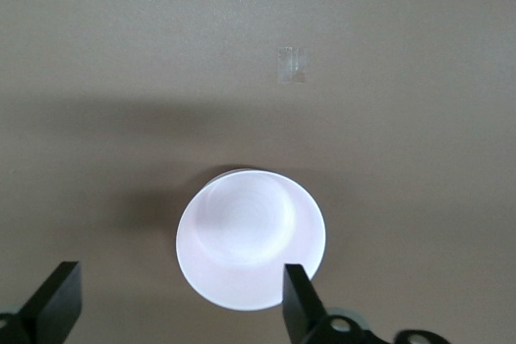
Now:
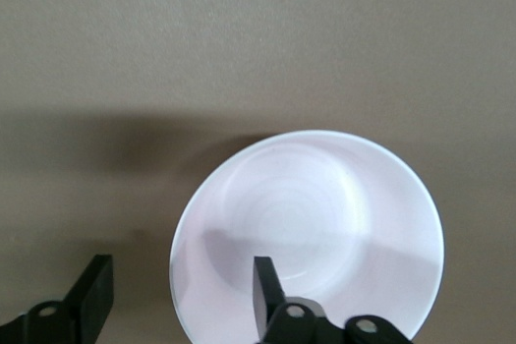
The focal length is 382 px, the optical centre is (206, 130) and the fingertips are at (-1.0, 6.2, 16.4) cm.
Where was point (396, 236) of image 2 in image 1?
[306, 231]
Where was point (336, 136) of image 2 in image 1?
[278, 176]
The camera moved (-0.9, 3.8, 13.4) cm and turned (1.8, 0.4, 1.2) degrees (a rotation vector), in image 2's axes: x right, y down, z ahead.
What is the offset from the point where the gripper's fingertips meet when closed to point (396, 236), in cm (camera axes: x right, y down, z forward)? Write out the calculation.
In image 1: (306, 231)
Lens distortion: small
Corrected for the turn = (306, 231) rotated by (-1.8, -0.4, -1.2) degrees = (306, 242)
Disparity in x = 306 - 396 = -90 px
Pixels from centre = 306 - 206 = 100 px
Depth = (focal length * move right - pixels from centre * move ahead) / disparity = (382 * (-0.9) - 100 * 13.4) / (-90) = (-343.8 - 1340) / (-90) = -1683.8 / (-90) = 18.7 cm
Right of the camera = (x - centre x) * depth / focal length = (396 - 206) * 18.7 / 382 = 9.3 cm
Down from the camera = (y - centre y) * depth / focal length = (236 - 130) * 18.7 / 382 = 5.2 cm
Offset = (right, down, depth) - fingertips = (9.3, 5.2, 18.7) - (-1.0, 6.2, 16.4) = (10.3, -1.0, 2.3) cm
Is that point where the fingertips would close? no
